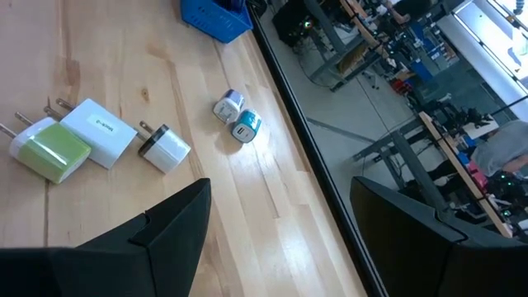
> A rope from the camera is just long enough to reach the white charger located at [228, 106]. Would it reach the white plug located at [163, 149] too?
yes
> Suppose the picture were reflected as in a mirror. Where would the gripper sit relative to the green charger located at [46, 148], right or left?
left
> To stop the white plug from being pushed sideways into the green charger located at [46, 148], which side of the white plug should a stopper go on, right or left, as the camera sees it?
left
> At a constant speed, which of the white plug or the white charger located at [228, 106] would the camera reach later if heading straight for it?
the white charger
